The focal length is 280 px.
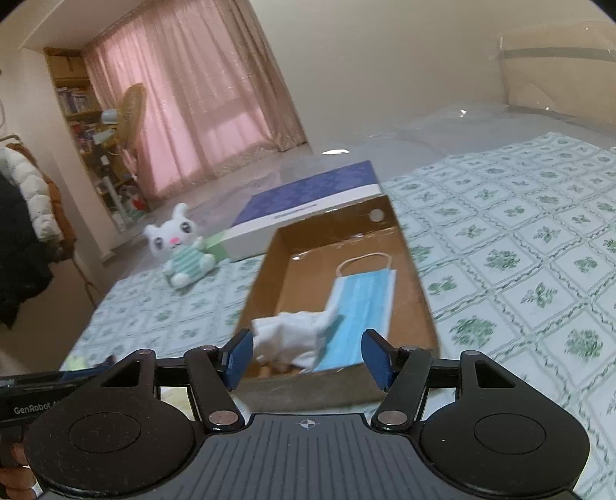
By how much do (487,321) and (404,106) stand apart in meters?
1.311

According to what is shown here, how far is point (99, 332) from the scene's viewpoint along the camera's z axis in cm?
58.6

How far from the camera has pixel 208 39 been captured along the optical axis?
154.8 cm

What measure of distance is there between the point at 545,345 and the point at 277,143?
204.1cm

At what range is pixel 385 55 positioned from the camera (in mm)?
1089

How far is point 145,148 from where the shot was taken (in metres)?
1.915

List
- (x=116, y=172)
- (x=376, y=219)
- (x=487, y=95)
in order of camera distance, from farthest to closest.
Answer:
(x=116, y=172) → (x=487, y=95) → (x=376, y=219)

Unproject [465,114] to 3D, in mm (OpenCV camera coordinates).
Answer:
(755, -722, 1078)

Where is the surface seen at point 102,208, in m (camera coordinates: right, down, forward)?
(-1.421, -0.403, 1.614)

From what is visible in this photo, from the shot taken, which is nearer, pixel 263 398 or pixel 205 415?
pixel 205 415

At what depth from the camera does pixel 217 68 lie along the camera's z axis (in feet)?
5.513

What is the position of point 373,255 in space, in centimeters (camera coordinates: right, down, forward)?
(10.7, -1.7, 45.7)

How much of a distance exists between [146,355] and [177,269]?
1.870ft

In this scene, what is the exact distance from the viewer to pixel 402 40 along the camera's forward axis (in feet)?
3.422

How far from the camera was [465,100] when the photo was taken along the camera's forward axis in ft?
3.897

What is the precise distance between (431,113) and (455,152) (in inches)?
27.92

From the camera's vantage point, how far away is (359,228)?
0.517m

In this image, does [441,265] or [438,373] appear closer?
[438,373]

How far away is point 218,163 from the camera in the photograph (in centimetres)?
202.8

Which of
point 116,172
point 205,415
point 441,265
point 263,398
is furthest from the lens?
point 116,172

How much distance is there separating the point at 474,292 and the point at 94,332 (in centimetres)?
82.1

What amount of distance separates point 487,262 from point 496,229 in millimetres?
85

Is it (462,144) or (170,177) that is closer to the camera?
(462,144)
